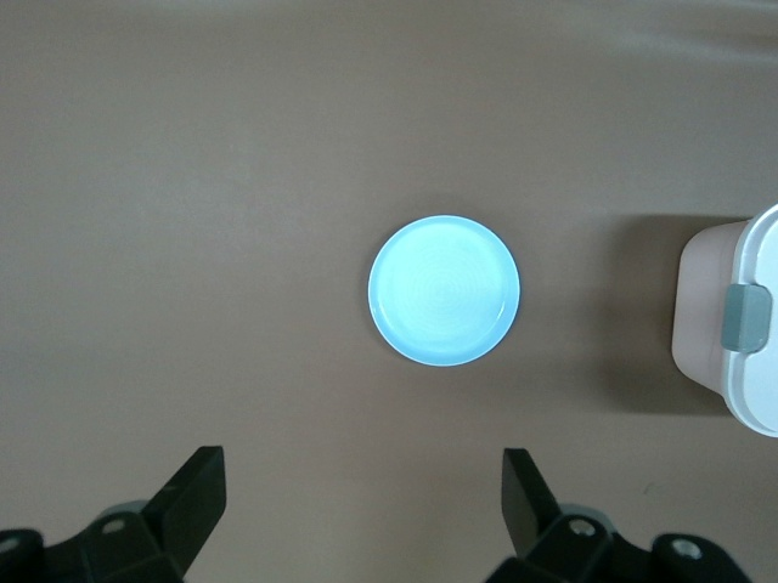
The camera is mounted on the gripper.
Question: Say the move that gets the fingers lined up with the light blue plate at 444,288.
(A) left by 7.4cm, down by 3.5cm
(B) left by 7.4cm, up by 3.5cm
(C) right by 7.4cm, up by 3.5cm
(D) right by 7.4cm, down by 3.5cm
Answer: C

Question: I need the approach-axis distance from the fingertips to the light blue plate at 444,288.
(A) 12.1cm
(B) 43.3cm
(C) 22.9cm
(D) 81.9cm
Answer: B

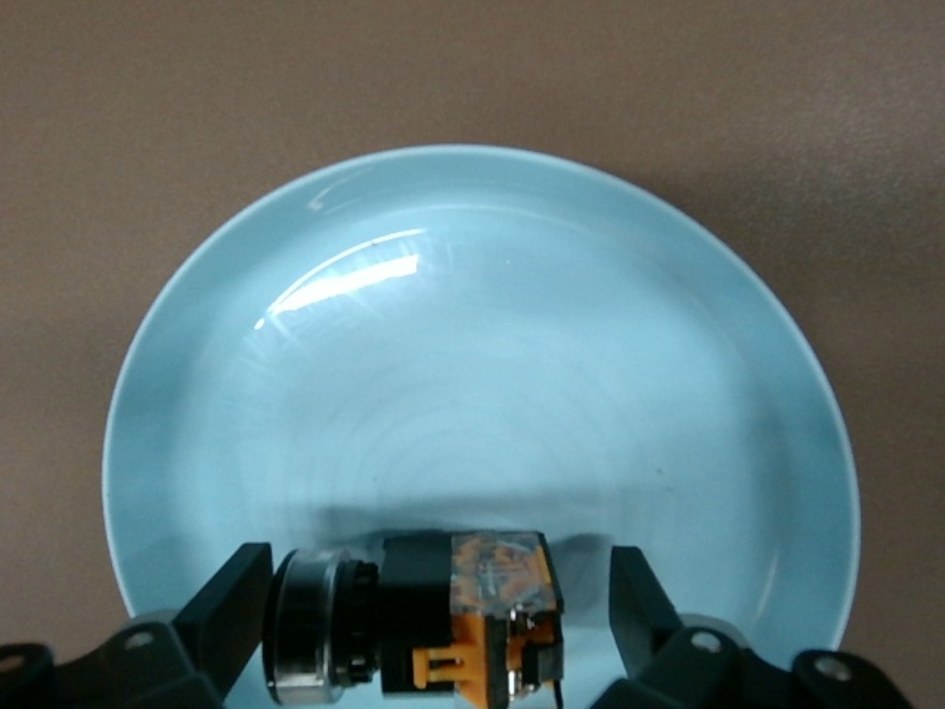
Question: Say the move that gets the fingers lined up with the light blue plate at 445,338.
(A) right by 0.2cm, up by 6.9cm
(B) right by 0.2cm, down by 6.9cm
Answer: A

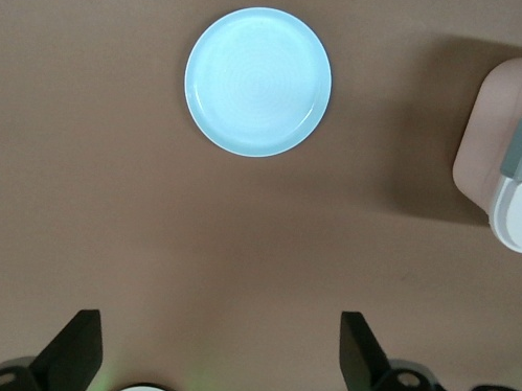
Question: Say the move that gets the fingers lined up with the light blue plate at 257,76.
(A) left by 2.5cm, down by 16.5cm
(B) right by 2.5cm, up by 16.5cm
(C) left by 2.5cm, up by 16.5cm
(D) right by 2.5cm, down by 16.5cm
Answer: B

